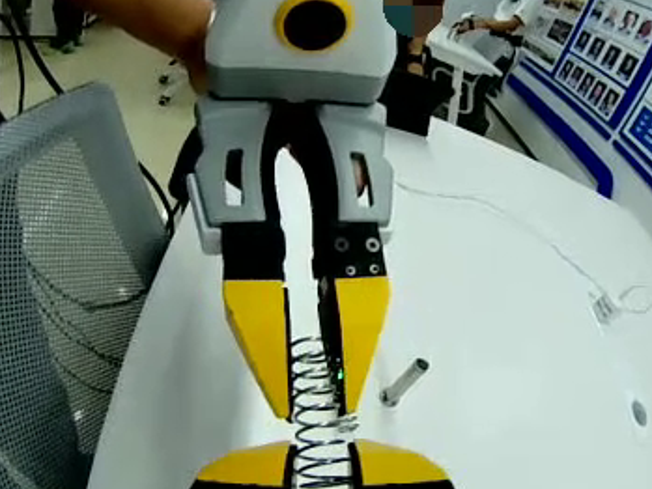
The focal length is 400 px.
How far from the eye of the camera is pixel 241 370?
0.281 metres

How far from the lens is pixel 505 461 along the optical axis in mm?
279

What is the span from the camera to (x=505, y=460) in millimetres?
281

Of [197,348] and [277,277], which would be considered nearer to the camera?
[277,277]

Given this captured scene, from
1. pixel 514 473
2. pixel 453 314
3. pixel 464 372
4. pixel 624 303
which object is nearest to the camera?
pixel 514 473

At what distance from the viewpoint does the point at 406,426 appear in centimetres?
28.4

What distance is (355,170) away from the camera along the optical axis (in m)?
0.161

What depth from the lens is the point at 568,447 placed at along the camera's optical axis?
30.5 cm

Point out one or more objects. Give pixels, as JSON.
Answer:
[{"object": "spring", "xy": [314, 415]}]

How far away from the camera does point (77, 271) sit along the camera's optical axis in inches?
10.49

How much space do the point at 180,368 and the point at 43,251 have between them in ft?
0.443

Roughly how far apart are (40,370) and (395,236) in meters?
0.392

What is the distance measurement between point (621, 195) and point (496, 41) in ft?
4.549

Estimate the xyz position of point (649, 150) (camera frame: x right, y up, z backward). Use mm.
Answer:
(2167, 658, -1919)

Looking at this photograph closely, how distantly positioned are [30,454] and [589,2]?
4.265 m

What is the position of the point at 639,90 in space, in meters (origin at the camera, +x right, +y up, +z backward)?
(2.257, 1.138, -1.993)

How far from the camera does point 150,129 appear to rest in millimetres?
1895

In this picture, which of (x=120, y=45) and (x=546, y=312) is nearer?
(x=546, y=312)
